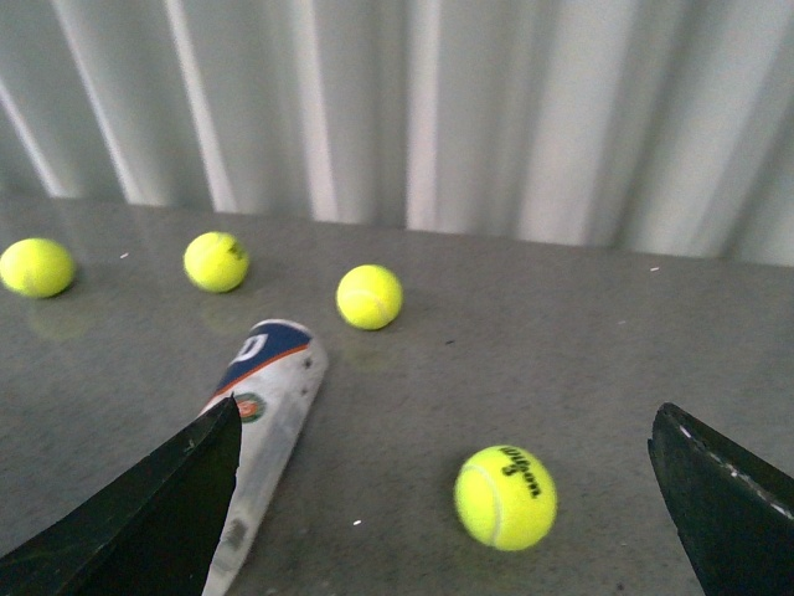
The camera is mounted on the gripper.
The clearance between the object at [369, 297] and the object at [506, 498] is 7.7 in.
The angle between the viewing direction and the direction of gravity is 53°.
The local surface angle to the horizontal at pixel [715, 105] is 87°.
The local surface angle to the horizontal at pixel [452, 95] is 88°.
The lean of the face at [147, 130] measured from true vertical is 4°.
